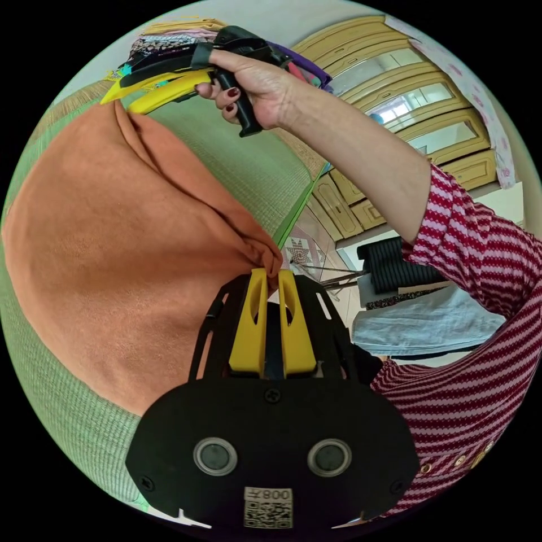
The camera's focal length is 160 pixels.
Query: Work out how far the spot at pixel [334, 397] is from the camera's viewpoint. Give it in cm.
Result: 4.5 cm
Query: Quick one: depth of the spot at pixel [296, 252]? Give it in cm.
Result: 177.7 cm
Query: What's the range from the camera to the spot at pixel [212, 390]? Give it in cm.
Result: 4.7 cm
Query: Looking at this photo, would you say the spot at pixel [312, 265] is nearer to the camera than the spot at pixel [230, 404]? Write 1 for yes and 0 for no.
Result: 0
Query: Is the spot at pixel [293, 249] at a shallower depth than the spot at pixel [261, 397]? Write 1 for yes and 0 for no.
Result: 0
